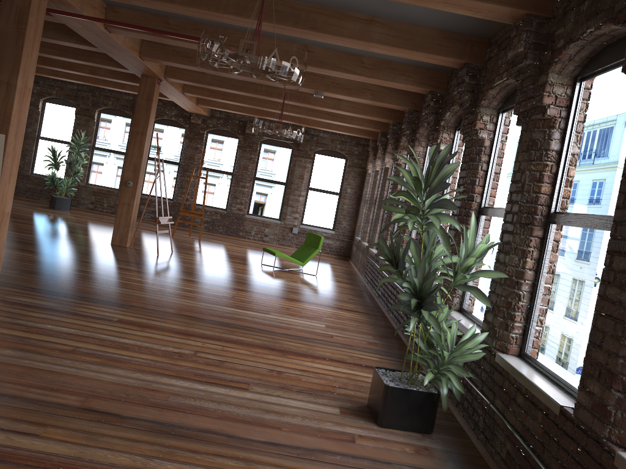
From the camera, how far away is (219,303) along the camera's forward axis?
6737mm

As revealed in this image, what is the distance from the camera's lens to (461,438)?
3944 millimetres

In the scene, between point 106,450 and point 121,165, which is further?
point 121,165

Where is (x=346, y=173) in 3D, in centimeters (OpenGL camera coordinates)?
(90, 99, -1467)

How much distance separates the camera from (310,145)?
14390 millimetres

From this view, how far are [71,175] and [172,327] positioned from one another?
10.6 metres

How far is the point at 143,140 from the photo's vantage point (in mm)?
9681

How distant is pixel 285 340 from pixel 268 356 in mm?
674

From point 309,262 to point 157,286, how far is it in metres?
5.73

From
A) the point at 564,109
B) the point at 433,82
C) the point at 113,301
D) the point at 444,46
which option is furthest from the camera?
the point at 433,82

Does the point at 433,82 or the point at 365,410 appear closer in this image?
the point at 365,410

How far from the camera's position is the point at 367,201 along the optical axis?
14.1m

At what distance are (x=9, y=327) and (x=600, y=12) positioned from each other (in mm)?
4911

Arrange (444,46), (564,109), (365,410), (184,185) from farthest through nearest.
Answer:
(184,185) → (444,46) → (365,410) → (564,109)

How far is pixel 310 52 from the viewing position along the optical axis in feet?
22.2

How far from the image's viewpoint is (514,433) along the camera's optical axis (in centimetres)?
330

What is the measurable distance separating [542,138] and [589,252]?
100 cm

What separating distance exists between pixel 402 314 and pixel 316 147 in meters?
8.16

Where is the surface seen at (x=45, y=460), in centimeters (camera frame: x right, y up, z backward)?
(-133, -125, -270)

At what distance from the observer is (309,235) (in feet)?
36.1

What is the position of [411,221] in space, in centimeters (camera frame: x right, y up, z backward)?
(68, -9, -375)

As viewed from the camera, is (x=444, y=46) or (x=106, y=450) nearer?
(x=106, y=450)

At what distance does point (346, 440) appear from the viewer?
356cm
